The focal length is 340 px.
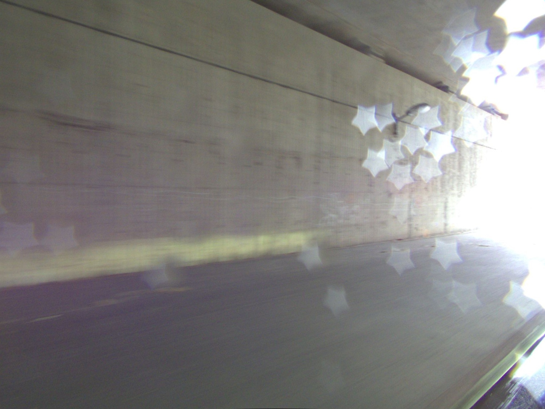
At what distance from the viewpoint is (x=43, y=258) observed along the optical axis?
16.3 feet

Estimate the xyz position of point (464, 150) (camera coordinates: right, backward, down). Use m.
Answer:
(8.31, -14.46, -2.23)

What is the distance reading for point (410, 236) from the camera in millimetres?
11635

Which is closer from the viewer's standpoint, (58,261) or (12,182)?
(12,182)

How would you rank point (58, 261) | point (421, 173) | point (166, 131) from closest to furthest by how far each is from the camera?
point (58, 261)
point (166, 131)
point (421, 173)

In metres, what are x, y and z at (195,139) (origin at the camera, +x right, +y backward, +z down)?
(-1.47, -6.42, -1.18)

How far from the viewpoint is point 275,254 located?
7802mm

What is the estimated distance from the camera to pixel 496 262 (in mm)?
7384

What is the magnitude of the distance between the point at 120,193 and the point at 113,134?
0.92 metres

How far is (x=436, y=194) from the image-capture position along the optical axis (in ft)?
42.0

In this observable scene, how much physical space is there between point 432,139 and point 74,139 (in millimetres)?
11732

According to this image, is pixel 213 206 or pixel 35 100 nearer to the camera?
pixel 35 100

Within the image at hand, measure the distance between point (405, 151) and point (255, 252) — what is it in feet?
22.2

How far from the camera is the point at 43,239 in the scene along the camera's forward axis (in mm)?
4968

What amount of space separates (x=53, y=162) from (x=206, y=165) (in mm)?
2503

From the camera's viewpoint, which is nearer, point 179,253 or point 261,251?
point 179,253

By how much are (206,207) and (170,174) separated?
93cm

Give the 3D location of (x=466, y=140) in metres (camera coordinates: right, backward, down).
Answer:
(8.49, -14.61, -2.70)

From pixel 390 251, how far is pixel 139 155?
6.39 metres

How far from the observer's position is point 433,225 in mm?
12687

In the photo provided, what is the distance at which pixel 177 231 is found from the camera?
20.5 ft

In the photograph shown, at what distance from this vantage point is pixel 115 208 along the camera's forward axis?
557cm

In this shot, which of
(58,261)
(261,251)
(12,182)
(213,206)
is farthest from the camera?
(261,251)
